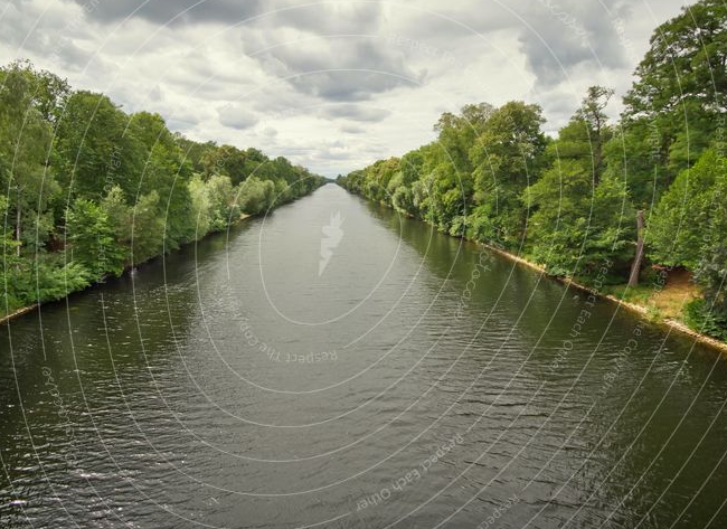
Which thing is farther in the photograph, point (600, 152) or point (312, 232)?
point (312, 232)

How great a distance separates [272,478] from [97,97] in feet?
155

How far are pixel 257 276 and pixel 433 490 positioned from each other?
32265 mm

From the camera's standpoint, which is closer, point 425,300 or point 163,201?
point 425,300

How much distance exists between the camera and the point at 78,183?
145 ft

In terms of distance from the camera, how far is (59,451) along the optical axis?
52.7 ft

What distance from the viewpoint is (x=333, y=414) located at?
1997cm

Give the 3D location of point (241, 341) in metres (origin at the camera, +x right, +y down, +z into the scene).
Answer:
(-7.45, 4.68, 27.63)

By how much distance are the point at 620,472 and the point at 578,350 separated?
40.5ft

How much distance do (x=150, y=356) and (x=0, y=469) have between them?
10.2 meters

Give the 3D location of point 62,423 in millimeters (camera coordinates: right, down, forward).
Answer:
(-12189, 6419, 17833)

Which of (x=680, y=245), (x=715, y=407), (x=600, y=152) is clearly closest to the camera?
(x=715, y=407)

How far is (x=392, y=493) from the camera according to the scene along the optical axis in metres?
15.2

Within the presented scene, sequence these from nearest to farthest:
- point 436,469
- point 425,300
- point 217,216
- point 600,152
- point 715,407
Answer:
1. point 436,469
2. point 715,407
3. point 425,300
4. point 600,152
5. point 217,216

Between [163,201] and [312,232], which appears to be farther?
[312,232]

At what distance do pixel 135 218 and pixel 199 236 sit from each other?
20261mm

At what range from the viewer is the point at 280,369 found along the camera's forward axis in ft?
79.0

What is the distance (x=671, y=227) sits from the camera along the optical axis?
33.2 metres

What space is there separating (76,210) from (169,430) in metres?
29.3

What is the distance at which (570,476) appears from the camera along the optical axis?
16707 mm

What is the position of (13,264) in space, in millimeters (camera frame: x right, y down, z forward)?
(-24140, -7, 30466)

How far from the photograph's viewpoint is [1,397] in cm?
1932

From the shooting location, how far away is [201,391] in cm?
2116
